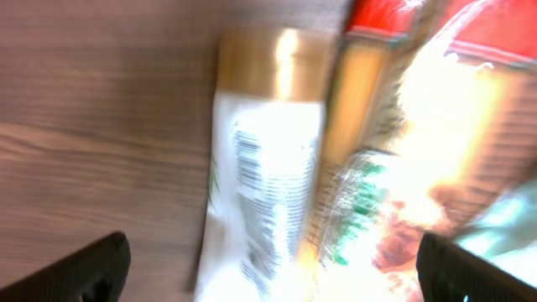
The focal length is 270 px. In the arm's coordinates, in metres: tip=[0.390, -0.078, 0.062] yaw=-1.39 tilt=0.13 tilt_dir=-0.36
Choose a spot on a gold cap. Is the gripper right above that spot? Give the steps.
Gold cap: at (274, 61)
Spot straight below the gripper: (262, 203)
Error right in the image ≈ 0.005 m
Error up in the image ≈ 0.061 m
Image right, in the arm's axes = (cos(yaw), sin(yaw)) = (cos(-1.39), sin(-1.39)) = (0.180, -0.984)
Image up, in the arm's axes = (-sin(yaw), cos(yaw)) = (0.984, 0.180)
Move = error right × image right + error up × image up = 0.005 × (0.180, -0.984) + 0.061 × (0.984, 0.180) = (0.061, 0.006) m
New position = tip + move = (0.390, -0.078) + (0.061, 0.006) = (0.451, -0.072) m
Distance to move = √(0.061² + 0.006²) = 0.061 m
Lined up (within 0.02 m)? 0.061 ≥ 0.02, so no
